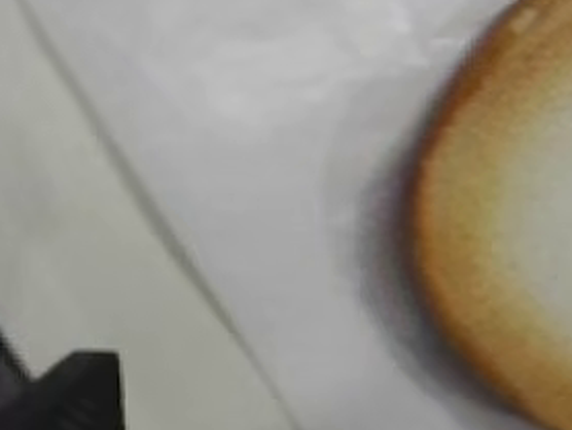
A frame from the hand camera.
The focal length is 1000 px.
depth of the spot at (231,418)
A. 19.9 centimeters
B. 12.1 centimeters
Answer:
A. 19.9 centimeters
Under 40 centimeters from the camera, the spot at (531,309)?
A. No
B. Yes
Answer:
B. Yes
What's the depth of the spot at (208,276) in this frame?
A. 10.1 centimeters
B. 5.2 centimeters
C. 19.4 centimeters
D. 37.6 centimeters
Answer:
C. 19.4 centimeters
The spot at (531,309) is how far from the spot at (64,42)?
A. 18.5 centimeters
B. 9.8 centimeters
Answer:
B. 9.8 centimeters
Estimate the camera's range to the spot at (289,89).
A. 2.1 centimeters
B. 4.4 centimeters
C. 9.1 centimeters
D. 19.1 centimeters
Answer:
D. 19.1 centimeters
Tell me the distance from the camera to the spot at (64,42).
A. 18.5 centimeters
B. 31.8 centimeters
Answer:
A. 18.5 centimeters
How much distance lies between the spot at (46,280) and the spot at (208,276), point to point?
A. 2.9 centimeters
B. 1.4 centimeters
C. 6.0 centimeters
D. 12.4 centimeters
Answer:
A. 2.9 centimeters
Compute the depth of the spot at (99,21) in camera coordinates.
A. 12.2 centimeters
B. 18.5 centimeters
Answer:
B. 18.5 centimeters
